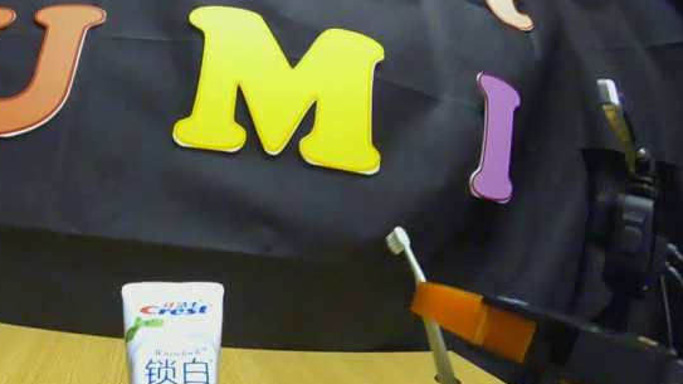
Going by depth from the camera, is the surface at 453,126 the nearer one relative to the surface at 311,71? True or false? false
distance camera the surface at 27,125 0.445 m
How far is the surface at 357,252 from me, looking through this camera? 0.692 m
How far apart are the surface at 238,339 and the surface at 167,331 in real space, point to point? 0.526 m
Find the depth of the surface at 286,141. 0.645 m
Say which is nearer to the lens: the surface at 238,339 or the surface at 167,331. the surface at 167,331
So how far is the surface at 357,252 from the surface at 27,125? 0.579 m
